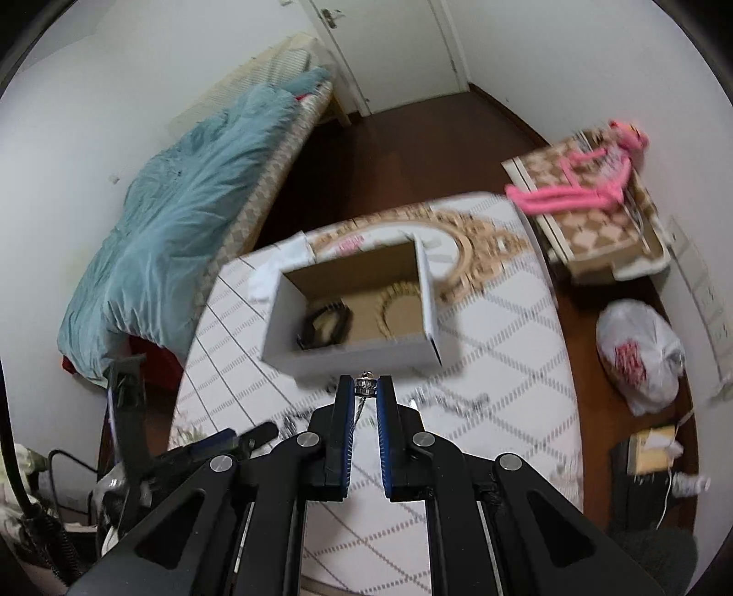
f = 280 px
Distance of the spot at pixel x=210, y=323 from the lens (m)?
0.473 meters.
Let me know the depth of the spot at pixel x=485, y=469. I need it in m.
0.067 meters.
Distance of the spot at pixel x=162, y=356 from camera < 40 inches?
Yes.
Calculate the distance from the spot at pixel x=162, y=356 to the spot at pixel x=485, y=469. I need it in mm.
696 millimeters.
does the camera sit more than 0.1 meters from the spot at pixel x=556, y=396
Yes.
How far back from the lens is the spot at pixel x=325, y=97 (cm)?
135.8 centimeters.
